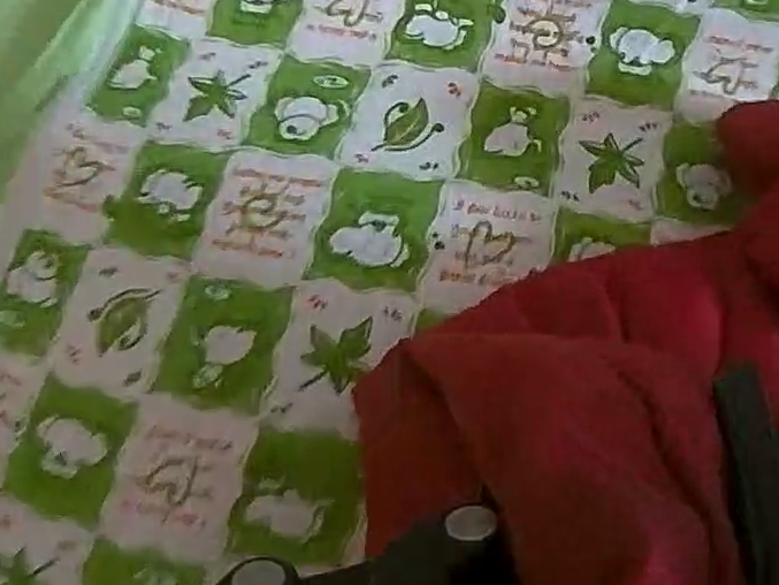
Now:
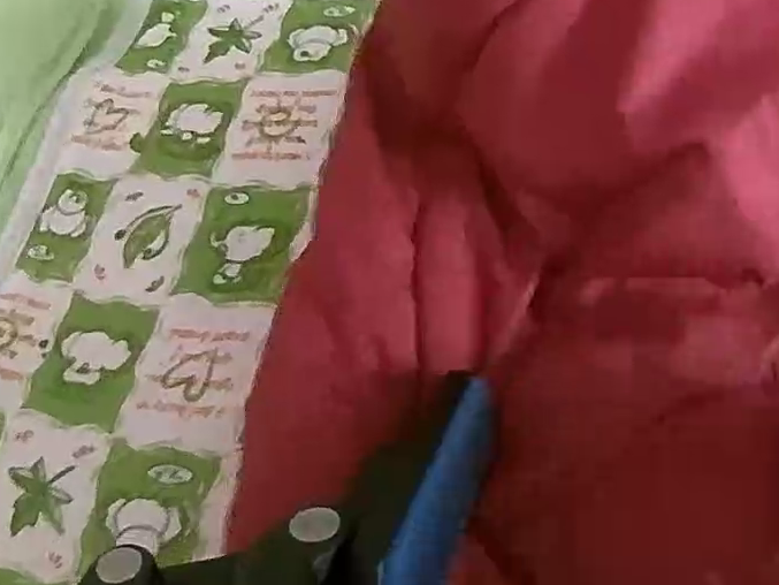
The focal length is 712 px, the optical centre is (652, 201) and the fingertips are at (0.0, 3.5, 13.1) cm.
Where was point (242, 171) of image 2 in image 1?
[223, 261]
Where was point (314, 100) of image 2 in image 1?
[301, 190]
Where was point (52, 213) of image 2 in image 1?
[20, 275]
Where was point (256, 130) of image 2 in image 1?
[238, 216]
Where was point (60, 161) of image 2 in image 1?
[29, 214]
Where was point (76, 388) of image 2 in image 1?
[54, 479]
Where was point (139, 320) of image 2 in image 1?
[118, 414]
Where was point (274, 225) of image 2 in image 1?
[256, 328]
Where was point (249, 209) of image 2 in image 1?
[230, 306]
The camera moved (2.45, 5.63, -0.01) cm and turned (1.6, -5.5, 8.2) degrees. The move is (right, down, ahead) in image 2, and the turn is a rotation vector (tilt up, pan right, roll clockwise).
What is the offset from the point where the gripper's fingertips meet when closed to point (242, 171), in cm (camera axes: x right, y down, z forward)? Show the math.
Same point in image 1: (223, 261)
Lens distortion: too large to triangulate
Depth: about 22.2 cm
Right of the camera: about -14.5 cm
Down from the camera: about -1.1 cm
Offset = (right, down, depth) - fingertips = (-14.5, -1.1, 22.2) - (0.0, 3.5, 13.1) = (-14.5, -4.6, 9.1) cm
Would closing now pinch that exact spot? no
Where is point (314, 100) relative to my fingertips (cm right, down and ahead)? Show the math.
Same point in image 1: (301, 190)
Lens distortion: too large to triangulate
Depth: about 24.2 cm
Right of the camera: about -12.6 cm
Down from the camera: about -3.8 cm
Offset = (right, down, depth) - fingertips = (-12.6, -3.8, 24.2) - (0.0, 3.5, 13.1) = (-12.6, -7.3, 11.1) cm
Would closing now pinch that exact spot? no
